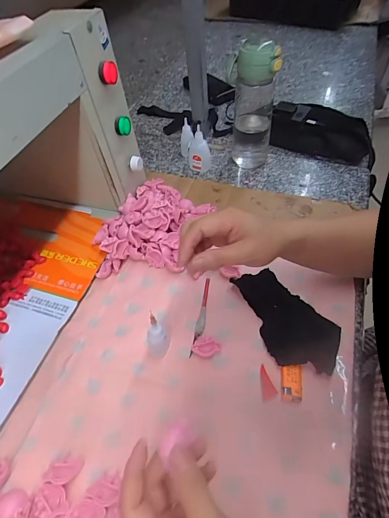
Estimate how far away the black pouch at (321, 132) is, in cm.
66.8
